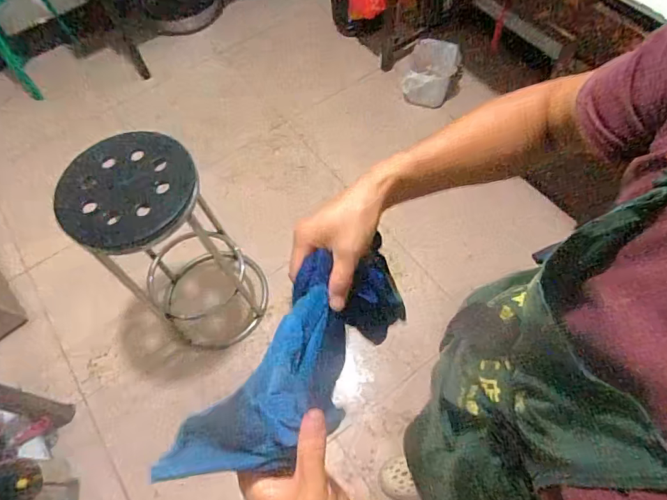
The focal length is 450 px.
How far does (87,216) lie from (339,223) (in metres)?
0.763

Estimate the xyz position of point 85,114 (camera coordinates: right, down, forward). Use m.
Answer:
(-1.160, -0.637, 2.137)

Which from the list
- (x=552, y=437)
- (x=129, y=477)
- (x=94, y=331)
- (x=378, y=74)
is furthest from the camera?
(x=378, y=74)

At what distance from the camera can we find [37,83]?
2115 mm

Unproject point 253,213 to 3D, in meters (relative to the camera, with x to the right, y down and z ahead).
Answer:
(-0.303, -0.140, 1.722)

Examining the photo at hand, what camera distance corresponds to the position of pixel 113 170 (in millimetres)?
1017

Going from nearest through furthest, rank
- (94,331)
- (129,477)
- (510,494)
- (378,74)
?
(510,494) → (129,477) → (94,331) → (378,74)

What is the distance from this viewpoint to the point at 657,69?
1142 mm

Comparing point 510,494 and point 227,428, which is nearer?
point 227,428

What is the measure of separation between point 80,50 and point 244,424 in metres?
2.287

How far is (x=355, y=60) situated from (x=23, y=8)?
4.720 feet

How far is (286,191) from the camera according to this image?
1790 millimetres

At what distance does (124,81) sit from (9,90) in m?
0.559

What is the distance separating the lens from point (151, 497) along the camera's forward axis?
1355mm

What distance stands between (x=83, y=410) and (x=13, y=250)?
2.316 feet

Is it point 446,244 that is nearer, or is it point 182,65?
point 446,244

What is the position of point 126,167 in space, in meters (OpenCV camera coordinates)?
(-0.466, -0.186, 1.024)

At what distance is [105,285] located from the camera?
163.6 centimetres

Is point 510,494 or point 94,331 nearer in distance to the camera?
point 510,494

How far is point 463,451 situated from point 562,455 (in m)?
0.216

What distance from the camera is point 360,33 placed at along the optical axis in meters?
1.845

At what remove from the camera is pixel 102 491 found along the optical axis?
1322 mm

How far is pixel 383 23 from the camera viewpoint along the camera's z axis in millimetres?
1806
